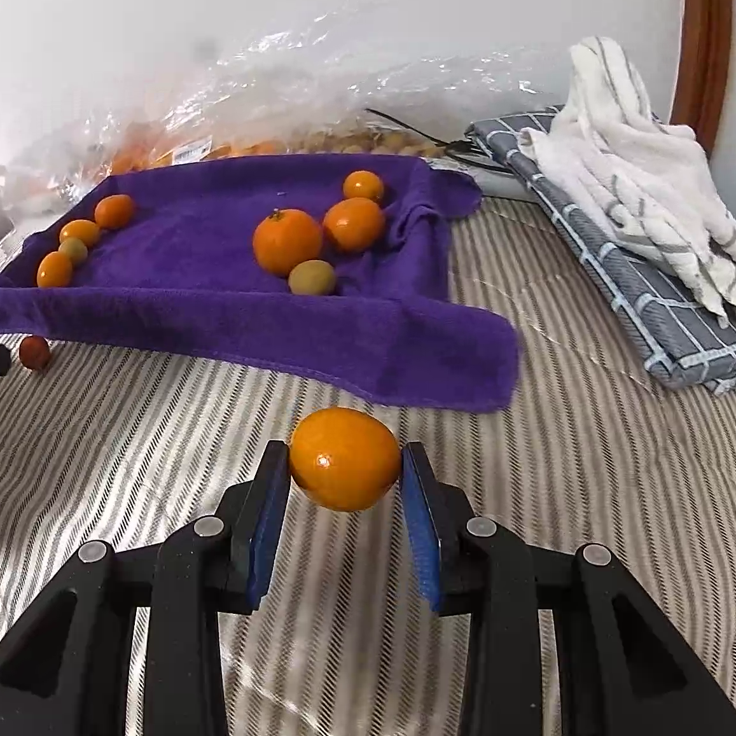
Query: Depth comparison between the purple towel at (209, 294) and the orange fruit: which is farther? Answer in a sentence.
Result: In terms of distance to the camera, between the purple towel at (209, 294) and the orange fruit the larger belongs to the purple towel.
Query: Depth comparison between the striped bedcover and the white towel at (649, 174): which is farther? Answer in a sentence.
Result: In terms of distance to the camera, between the striped bedcover and the white towel at (649, 174) the larger belongs to the white towel.
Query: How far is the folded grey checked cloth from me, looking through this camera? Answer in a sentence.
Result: Measured from the camera, the folded grey checked cloth is 164 millimetres away.
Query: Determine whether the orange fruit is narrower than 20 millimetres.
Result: no
